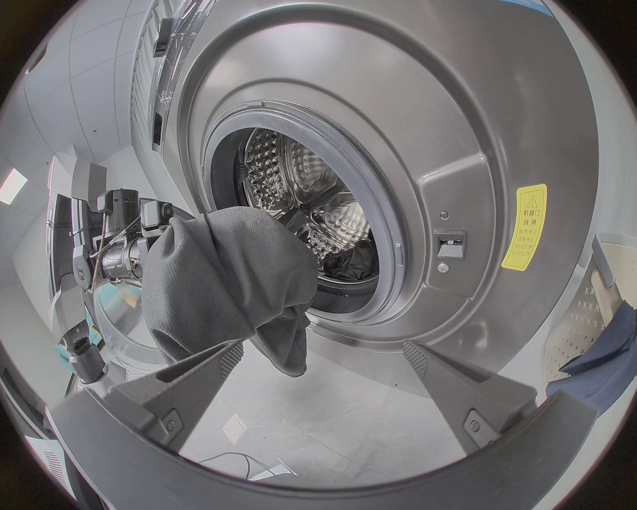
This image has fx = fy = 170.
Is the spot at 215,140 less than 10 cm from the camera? No
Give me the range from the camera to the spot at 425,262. 12.0 cm
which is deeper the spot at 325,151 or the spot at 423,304 The spot at 423,304
